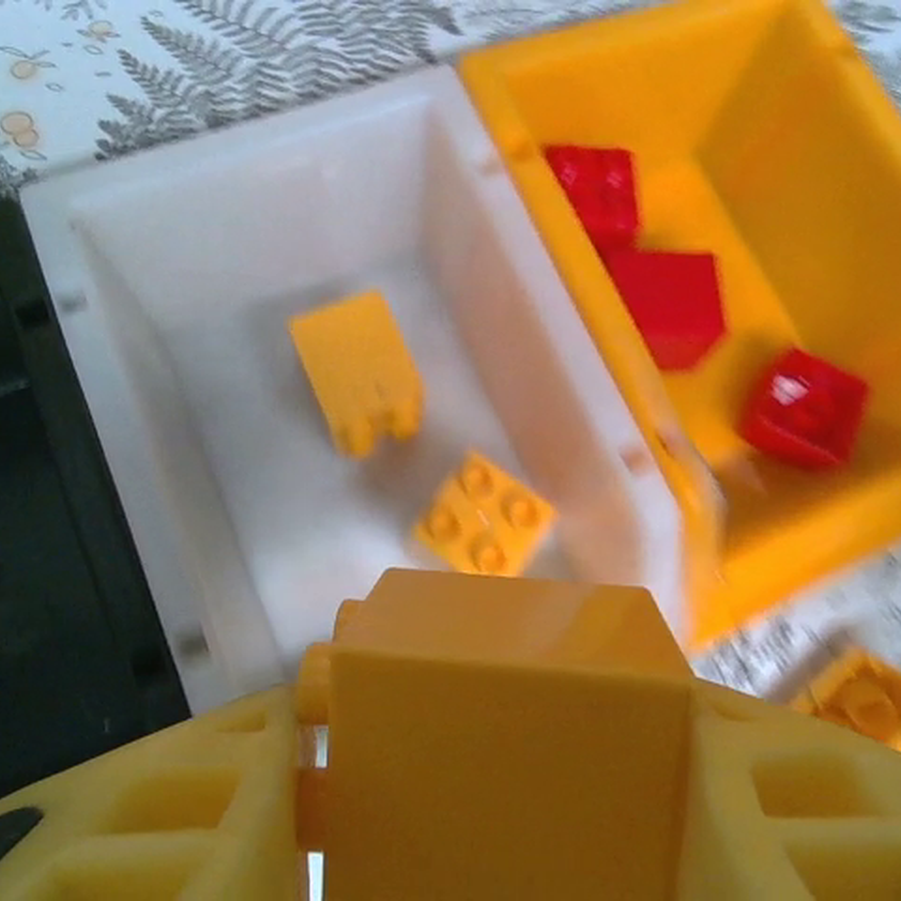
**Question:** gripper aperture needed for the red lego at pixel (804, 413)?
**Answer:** ~4cm.

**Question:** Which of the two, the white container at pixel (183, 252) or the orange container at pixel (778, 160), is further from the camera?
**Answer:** The orange container.

